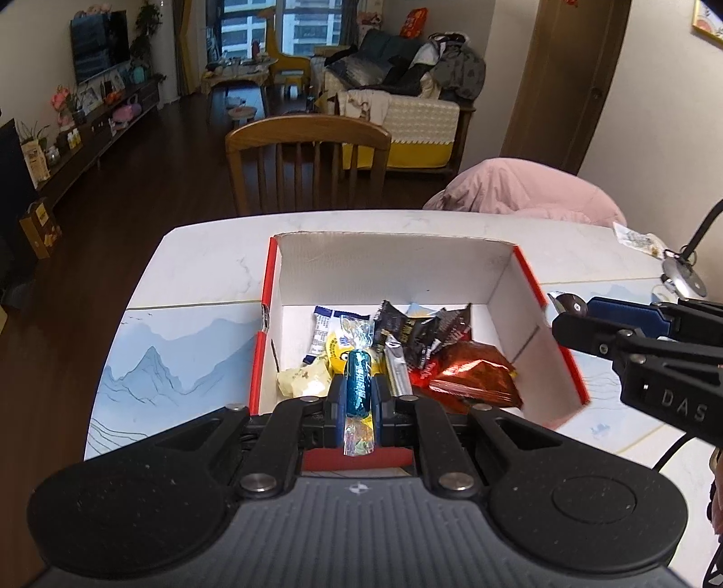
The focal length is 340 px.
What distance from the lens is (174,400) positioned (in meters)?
0.32

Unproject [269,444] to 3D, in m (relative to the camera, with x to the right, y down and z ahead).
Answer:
(-0.021, 0.034, 0.073)

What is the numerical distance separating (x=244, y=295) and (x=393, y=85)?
1.97 meters

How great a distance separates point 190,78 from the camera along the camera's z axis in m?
3.34

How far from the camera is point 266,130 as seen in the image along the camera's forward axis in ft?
2.59

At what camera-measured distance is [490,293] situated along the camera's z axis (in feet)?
1.38

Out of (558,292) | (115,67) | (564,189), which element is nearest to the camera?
(558,292)

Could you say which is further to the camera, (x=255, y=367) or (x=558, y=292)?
(x=558, y=292)

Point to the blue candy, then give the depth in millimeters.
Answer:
[358, 388], 136 millimeters

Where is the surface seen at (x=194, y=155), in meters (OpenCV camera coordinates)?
(-1.284, -1.144, 2.260)

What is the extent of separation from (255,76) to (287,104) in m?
0.71

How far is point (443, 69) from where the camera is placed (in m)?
1.61

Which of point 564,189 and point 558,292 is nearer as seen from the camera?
point 558,292

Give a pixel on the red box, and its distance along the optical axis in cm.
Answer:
[397,266], 38.1 cm

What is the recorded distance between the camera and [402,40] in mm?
2334

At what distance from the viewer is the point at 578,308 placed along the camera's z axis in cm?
16.2

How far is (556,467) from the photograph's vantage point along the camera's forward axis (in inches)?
2.26

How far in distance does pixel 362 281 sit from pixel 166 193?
2.06 metres

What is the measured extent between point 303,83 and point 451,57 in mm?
2639
